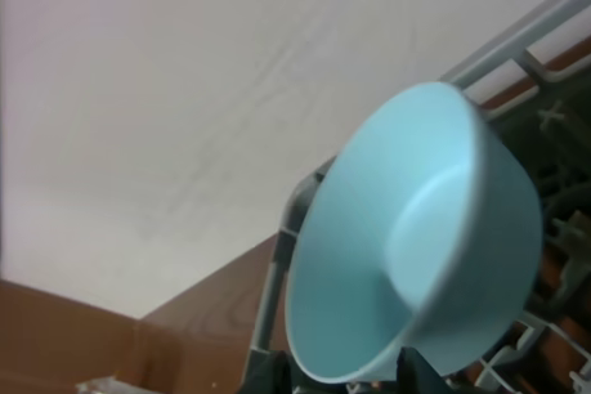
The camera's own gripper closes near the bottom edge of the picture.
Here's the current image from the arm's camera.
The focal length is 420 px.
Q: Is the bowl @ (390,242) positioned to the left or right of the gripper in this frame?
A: Right.
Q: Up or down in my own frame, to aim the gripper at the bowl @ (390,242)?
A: Down.
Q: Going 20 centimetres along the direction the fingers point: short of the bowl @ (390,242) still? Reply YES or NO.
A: NO.
